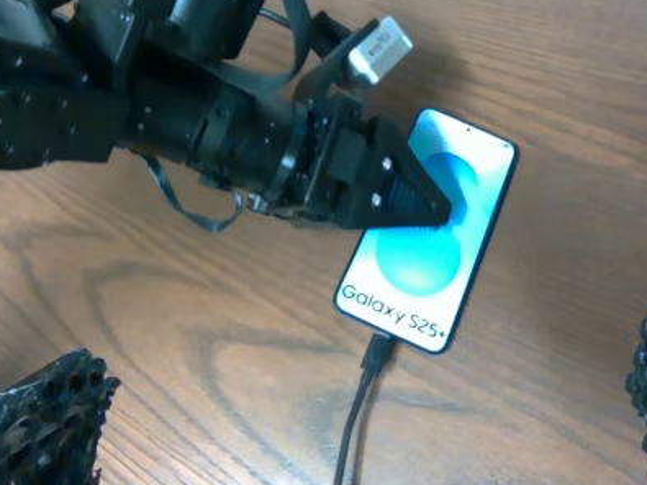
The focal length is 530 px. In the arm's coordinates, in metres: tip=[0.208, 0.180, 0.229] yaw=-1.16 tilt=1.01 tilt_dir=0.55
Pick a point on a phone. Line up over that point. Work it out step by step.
Phone: pixel (405, 285)
Going straight down, the gripper lands at: (443, 479)
Gap right in the image ≈ -0.015 m
Gap up in the image ≈ 0.110 m
Image right, in the arm's axes = (cos(yaw), sin(yaw)) = (cos(-1.16), sin(-1.16)) = (0.399, -0.917)
Image up, in the arm's axes = (-sin(yaw), cos(yaw)) = (0.917, 0.399)
Move = gap right × image right + gap up × image up = -0.015 × (0.399, -0.917) + 0.110 × (0.917, 0.399) = (0.095, 0.058) m
New position = tip + move = (0.208, 0.180) + (0.095, 0.058) = (0.303, 0.238) m
Length of the move = √(0.095² + 0.058²) = 0.111 m
Already lined up (within 0.02 m)? 0.111 ≥ 0.02, so no
